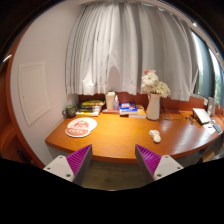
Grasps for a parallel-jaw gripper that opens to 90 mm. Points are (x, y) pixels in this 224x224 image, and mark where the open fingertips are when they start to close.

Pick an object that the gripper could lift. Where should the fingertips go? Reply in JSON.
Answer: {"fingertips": [[151, 142], [162, 140]]}

